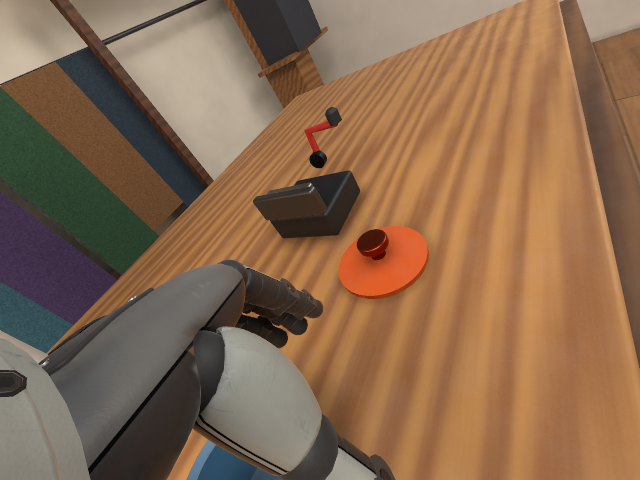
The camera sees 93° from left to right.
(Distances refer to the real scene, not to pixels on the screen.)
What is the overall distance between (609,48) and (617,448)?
290.5 cm

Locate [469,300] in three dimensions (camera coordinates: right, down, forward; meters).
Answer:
(0.180, 0.073, 0.369)

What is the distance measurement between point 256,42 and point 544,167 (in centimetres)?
230.8

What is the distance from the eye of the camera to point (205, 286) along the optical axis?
8.8cm

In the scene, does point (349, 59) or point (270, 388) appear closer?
point (270, 388)

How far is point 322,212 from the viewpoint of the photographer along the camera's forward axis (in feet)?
1.78

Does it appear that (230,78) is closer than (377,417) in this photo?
No

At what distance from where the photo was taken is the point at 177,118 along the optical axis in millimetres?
1931

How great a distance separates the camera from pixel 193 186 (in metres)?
1.84

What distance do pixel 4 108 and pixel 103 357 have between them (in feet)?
5.73

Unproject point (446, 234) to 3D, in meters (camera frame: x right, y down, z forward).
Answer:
(0.191, -0.008, 0.461)

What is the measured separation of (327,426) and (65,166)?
173.2 centimetres

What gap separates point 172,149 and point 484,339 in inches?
72.79

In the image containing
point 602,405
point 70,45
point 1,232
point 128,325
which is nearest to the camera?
point 128,325

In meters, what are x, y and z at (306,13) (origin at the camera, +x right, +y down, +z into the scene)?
(-0.097, -1.628, 2.198)

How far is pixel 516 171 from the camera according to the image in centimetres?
48.8

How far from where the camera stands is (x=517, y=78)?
0.70 m

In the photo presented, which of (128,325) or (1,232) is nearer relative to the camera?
(128,325)

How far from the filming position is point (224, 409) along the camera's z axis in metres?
0.07

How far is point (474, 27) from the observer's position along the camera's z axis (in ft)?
3.63

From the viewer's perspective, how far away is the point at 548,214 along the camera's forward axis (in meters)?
0.40

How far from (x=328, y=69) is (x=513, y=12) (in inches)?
93.19

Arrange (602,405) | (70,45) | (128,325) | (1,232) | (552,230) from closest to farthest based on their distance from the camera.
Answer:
(128,325), (602,405), (552,230), (1,232), (70,45)
